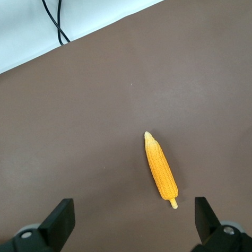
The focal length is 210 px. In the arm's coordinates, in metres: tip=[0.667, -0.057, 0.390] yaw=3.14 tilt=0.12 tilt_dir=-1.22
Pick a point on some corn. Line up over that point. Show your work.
Corn: at (161, 169)
Spot straight below the gripper: (149, 148)
Gap right in the image ~ 0.030 m
Gap up in the image ~ -0.053 m
Image right, in the arm's axes = (cos(yaw), sin(yaw)) = (cos(3.14), sin(3.14)) = (-1.000, 0.002)
Image up, in the arm's axes = (-sin(yaw), cos(yaw)) = (-0.002, -1.000)
Move = gap right * image right + gap up * image up = 0.030 * (-1.000, 0.002) + (-0.053) * (-0.002, -1.000) = (-0.030, 0.053) m
New position = tip + move = (0.667, -0.057) + (-0.030, 0.053) = (0.637, -0.004) m
Length of the move = sqrt((-0.030)**2 + 0.053**2) = 0.061 m
Lined up to begin with (within 0.02 m)? 0.061 >= 0.02, so no
